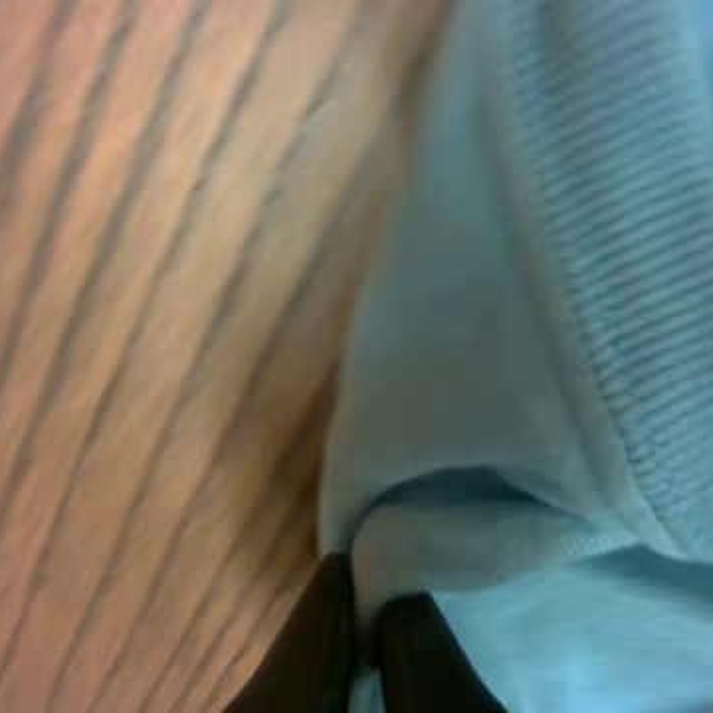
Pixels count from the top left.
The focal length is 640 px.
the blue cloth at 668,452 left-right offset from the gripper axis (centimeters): 4.4 to the right
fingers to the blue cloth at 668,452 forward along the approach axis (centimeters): 0.6
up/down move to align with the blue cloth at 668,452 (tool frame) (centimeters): 2.0 up
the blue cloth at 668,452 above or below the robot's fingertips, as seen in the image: above
